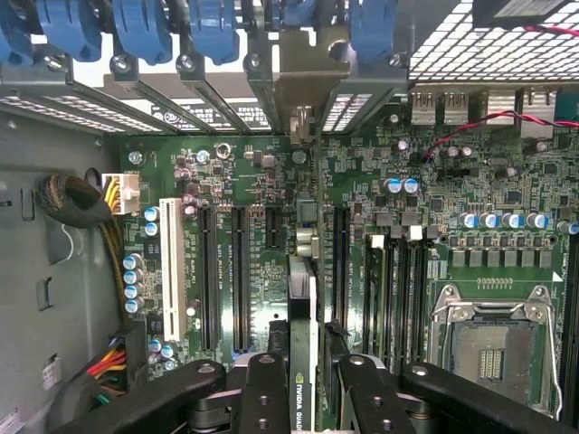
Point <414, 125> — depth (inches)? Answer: Somewhere near 7.8in.
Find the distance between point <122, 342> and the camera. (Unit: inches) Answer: The depth is 8.1in.
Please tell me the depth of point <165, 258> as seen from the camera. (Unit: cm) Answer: 21.0cm.
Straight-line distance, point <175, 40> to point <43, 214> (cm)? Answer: Somewhere around 11.4cm.
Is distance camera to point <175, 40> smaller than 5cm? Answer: No
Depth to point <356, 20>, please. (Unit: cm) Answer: Point <356, 20> sits about 9.0cm away.
